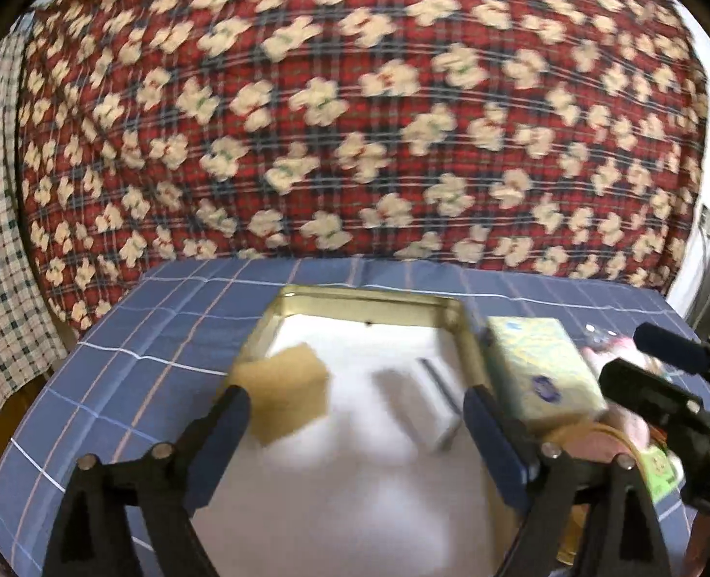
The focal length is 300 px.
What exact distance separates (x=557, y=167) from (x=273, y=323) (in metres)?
0.504

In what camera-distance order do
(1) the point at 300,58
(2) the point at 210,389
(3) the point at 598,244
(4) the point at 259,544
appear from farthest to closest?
(3) the point at 598,244
(1) the point at 300,58
(2) the point at 210,389
(4) the point at 259,544

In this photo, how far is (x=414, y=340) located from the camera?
0.311 metres

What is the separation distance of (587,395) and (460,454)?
0.119 metres

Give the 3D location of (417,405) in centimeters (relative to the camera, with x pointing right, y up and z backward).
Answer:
(4.5, -8.3, -19.7)

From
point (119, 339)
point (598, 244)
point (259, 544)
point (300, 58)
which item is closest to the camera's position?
point (259, 544)

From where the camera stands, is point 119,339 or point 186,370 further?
point 119,339

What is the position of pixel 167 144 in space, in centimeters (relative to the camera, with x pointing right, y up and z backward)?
(-30.0, 23.8, -36.8)

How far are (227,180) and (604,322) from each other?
65.5cm

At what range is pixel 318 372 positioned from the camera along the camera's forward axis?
0.661 feet

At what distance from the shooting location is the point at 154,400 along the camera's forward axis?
0.222m

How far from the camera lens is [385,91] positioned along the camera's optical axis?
0.340 m

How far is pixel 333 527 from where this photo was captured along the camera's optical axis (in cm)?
14.2

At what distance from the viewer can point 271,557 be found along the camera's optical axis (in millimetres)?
119

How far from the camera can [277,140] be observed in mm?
378

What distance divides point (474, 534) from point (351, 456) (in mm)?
107

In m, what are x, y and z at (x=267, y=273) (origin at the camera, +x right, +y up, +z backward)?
(-0.137, 0.024, -0.451)

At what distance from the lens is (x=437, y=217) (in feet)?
1.476

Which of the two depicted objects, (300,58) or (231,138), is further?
(231,138)

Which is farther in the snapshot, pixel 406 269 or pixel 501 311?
pixel 406 269

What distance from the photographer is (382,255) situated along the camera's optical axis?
0.493 m

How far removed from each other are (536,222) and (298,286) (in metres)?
0.425

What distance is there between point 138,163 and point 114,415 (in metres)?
0.414
